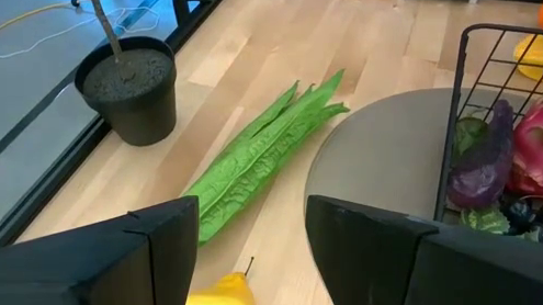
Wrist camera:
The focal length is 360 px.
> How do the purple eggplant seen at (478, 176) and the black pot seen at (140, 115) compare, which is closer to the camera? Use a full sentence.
Of the two, the purple eggplant seen at (478, 176) and the black pot seen at (140, 115), the one nearest the camera is the purple eggplant.
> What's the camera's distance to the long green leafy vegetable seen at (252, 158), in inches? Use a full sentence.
Relative to the camera, the long green leafy vegetable seen at (252, 158) sits at a depth of 15.6 in.
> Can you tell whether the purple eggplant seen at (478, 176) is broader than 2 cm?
yes
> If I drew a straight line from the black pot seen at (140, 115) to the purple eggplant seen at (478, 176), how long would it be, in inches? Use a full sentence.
The purple eggplant seen at (478, 176) lies at a distance from the black pot seen at (140, 115) of about 14.3 in.
